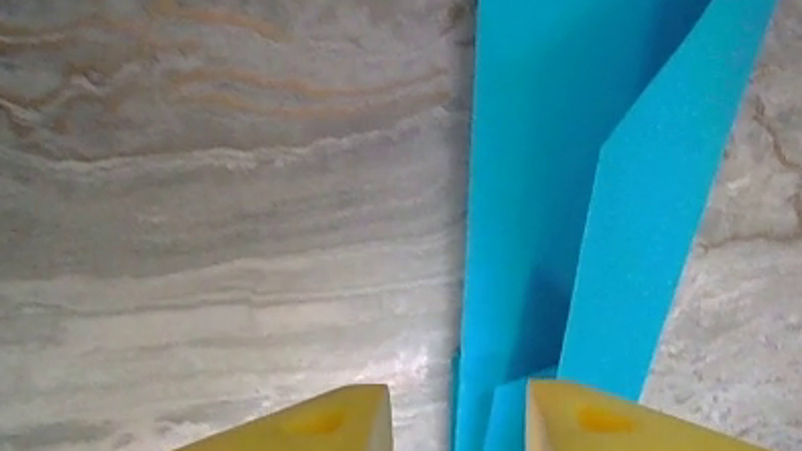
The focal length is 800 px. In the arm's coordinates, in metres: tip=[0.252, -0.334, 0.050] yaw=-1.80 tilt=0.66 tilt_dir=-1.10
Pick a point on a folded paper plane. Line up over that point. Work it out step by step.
Folded paper plane: at (595, 41)
Spot straight below the gripper: (340, 346)
Offset right in the image ~ 0.046 m
Offset up in the image ~ 0.048 m
Image right, in the arm's axes = (cos(yaw), sin(yaw)) = (cos(-1.80), sin(-1.80)) = (-0.227, -0.974)
Image up, in the arm's axes = (-sin(yaw), cos(yaw)) = (0.974, -0.227)
Move = offset right * image right + offset up * image up = 0.046 * (-0.227, -0.974) + 0.048 * (0.974, -0.227) = (0.036, -0.056) m
New position = tip + move = (0.252, -0.334) + (0.036, -0.056) = (0.288, -0.390) m
Distance to move = sqrt(0.036**2 + (-0.056)**2) = 0.067 m
Lined up before the move (within 0.02 m)? 0.067 >= 0.02, so no
